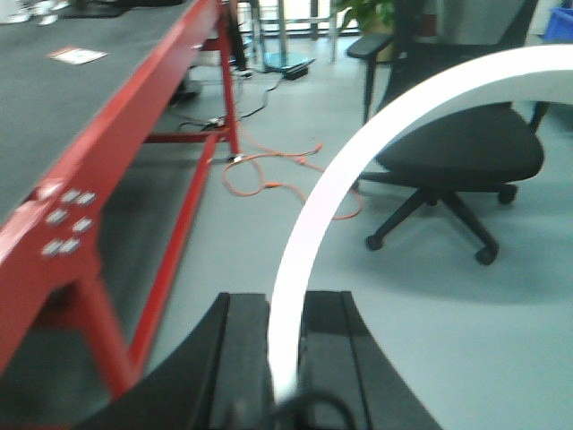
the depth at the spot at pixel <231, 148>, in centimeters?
Estimated at 220.5 centimeters.

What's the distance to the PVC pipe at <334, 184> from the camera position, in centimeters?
It's about 10.8 centimeters away.

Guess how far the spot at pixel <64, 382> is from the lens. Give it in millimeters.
The spot at pixel <64, 382> sits about 1250 millimeters away.

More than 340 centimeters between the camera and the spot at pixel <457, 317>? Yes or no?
no

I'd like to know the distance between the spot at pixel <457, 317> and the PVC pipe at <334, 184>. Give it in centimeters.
Straight line: 142.2 centimeters.

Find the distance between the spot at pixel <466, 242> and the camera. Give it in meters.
That's 1.617 meters.

